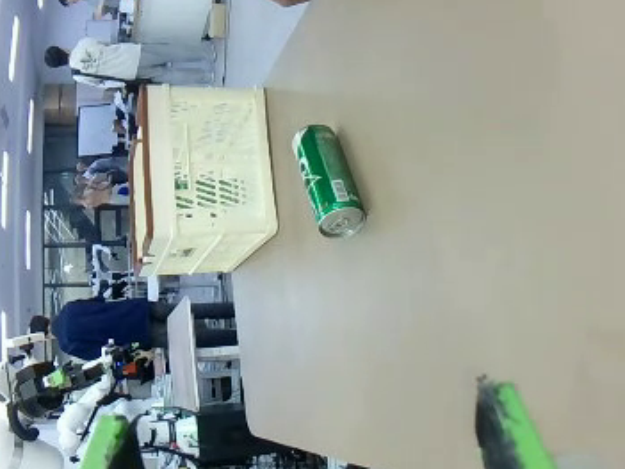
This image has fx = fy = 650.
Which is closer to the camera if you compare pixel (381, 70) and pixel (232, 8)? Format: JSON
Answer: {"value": "pixel (381, 70)"}
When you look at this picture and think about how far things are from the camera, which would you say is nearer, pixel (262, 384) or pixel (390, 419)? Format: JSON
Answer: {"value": "pixel (390, 419)"}
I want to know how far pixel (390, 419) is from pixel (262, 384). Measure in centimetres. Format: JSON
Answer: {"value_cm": 51.2}
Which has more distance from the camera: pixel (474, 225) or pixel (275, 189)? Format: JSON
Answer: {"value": "pixel (275, 189)"}
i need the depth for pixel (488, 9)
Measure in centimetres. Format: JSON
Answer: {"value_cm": 47.1}
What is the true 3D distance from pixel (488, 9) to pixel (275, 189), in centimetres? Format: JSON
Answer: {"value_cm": 57.0}
